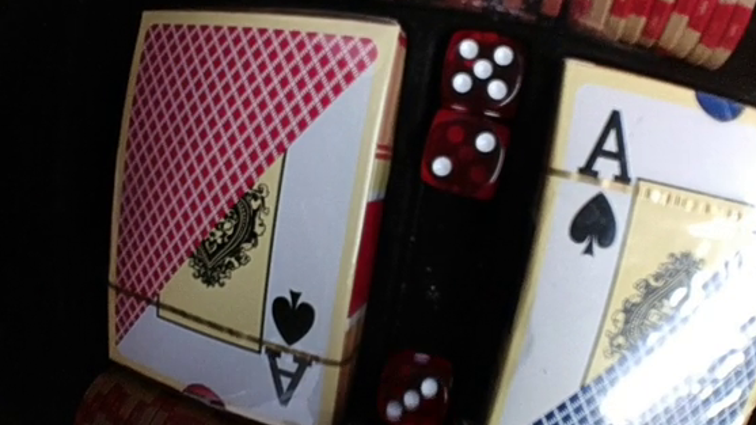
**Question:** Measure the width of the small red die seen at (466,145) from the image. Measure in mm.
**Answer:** Somewhere near 15 mm.

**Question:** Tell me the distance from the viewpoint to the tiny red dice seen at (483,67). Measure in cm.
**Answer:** 8.6 cm, roughly.

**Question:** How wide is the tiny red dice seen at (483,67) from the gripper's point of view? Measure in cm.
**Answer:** Something like 1.5 cm.

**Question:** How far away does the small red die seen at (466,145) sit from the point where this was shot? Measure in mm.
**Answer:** The camera is 90 mm from the small red die seen at (466,145).

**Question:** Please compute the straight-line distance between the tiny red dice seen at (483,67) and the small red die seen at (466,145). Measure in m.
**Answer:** I'd say 0.016 m.

